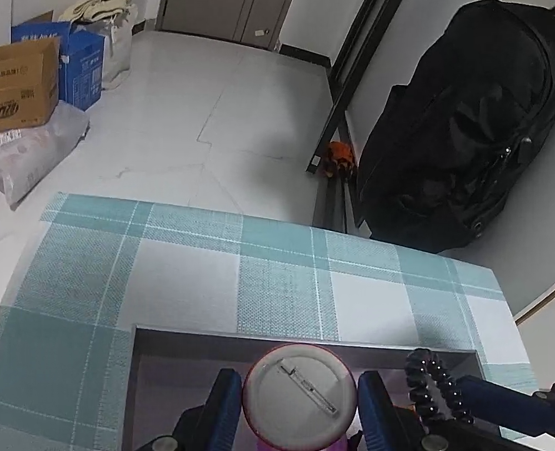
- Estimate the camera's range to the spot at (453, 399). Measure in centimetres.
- 10.6 centimetres
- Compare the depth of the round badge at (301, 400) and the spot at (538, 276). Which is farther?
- The spot at (538, 276)
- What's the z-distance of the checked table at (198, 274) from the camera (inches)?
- 8.9 inches
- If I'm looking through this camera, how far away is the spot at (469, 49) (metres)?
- 0.368 metres
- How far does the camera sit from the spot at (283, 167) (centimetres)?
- 113.7 centimetres
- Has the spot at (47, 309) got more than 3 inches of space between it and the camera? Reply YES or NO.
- YES
